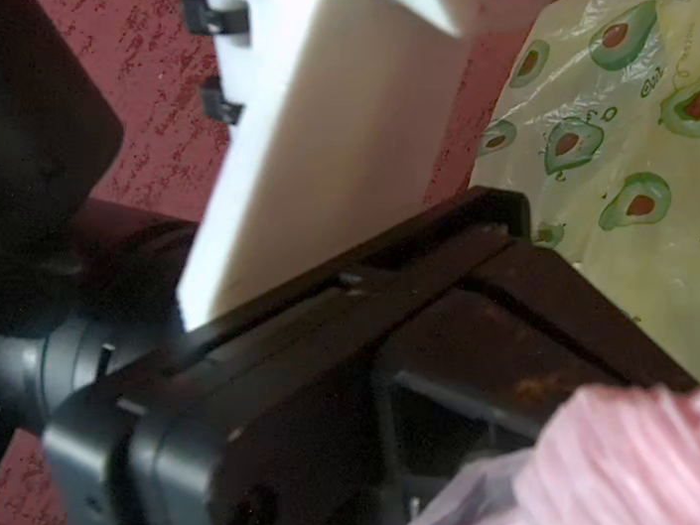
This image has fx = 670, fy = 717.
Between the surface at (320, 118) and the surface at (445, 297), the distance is 1.2 inches.
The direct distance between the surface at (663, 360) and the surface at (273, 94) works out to 2.7 inches.
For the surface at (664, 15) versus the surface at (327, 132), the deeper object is the surface at (664, 15).
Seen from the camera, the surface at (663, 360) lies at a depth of 3.8 inches.
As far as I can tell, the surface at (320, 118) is 3.8 inches from the camera.
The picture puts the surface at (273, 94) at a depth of 3.6 inches.
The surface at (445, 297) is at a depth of 4.1 inches.
